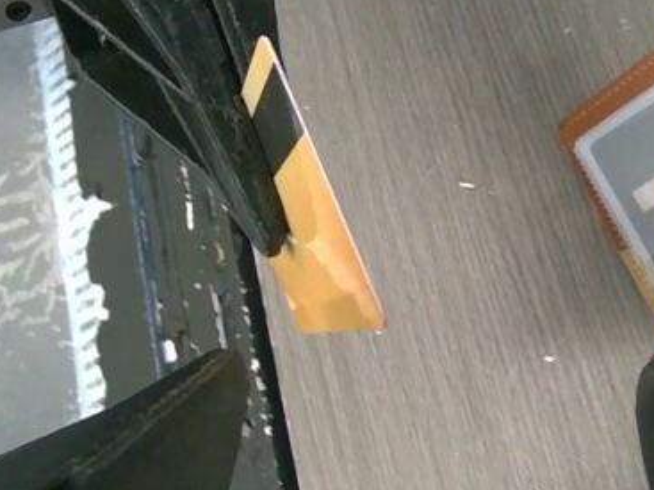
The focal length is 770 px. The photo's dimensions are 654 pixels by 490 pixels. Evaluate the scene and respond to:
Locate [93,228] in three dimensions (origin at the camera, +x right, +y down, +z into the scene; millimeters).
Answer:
(-125, -8, 450)

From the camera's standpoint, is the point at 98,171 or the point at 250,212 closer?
the point at 250,212

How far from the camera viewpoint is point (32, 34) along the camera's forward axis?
1.707ft

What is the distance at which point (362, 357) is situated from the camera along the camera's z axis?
0.327m

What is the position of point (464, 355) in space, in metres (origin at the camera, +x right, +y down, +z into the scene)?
(0.054, 0.043, 0.297)

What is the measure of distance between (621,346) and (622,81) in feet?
0.313

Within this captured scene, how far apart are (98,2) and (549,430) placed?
0.648 ft

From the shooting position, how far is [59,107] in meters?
0.489

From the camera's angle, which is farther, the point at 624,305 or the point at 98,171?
the point at 98,171

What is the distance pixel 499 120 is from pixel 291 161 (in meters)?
0.170

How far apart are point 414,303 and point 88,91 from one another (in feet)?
0.847

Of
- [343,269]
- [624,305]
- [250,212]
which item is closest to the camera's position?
[343,269]

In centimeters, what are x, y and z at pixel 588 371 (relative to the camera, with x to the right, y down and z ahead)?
(9.4, 4.5, 26.3)

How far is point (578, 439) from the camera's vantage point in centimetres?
26.2

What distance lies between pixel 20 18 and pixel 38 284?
292 millimetres

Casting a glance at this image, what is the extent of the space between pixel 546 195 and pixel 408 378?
0.092m

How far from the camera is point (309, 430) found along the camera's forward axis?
33.9cm

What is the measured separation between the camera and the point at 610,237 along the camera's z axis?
0.267 metres

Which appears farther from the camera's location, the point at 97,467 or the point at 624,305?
the point at 624,305

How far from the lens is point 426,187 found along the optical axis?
321 millimetres

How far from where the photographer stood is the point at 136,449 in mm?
101

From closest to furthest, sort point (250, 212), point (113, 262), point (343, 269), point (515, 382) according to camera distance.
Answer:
point (343, 269) < point (250, 212) < point (515, 382) < point (113, 262)

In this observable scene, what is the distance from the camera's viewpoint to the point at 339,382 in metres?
0.333
